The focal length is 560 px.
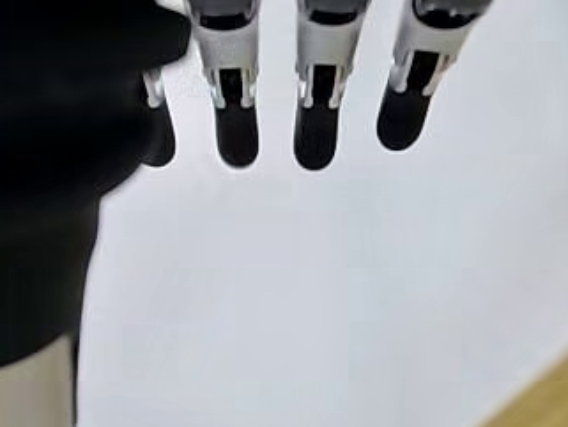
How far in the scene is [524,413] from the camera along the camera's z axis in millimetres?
209

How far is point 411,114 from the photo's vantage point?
0.15 meters

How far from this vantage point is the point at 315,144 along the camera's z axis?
0.547ft

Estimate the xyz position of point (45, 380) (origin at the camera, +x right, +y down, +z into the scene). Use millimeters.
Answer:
(-32, 22, 68)

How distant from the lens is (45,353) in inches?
2.62

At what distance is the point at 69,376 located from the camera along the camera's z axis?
0.244 ft

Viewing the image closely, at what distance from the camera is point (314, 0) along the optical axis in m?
0.12

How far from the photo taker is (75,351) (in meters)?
0.07

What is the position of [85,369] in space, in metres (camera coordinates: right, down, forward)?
(-0.139, 0.109, 0.367)

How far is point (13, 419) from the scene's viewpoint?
6.7 centimetres

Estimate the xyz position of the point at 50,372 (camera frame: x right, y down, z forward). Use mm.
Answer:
(-31, 21, 69)

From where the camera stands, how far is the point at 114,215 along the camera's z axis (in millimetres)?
409
